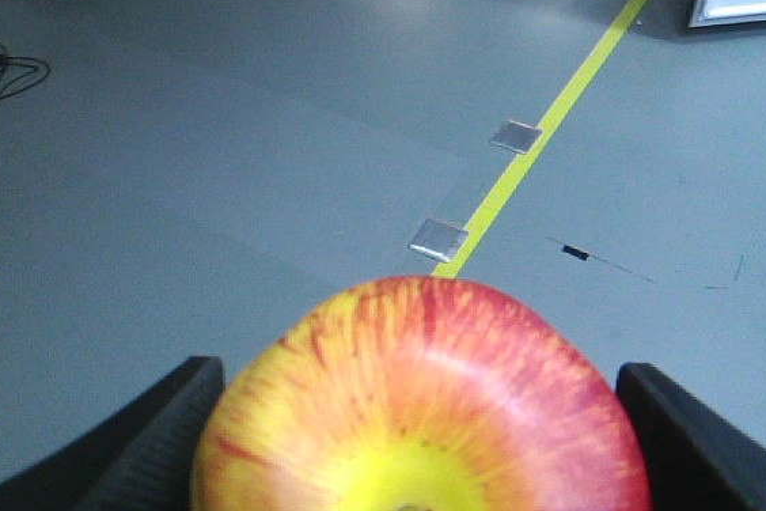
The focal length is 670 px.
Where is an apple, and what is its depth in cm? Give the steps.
Pixel: (423, 439)
Opposite edges: (204, 432), (632, 432)
Apparent size = 632 − 204 = 428 px
Physical size ≈ 6.4 cm
Depth = focal length × physical size ÷ apparent size = 670 × 6.4 ÷ 428 = 10.0 cm
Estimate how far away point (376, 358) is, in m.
0.101
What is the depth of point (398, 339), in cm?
10.2
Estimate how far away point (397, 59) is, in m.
2.188
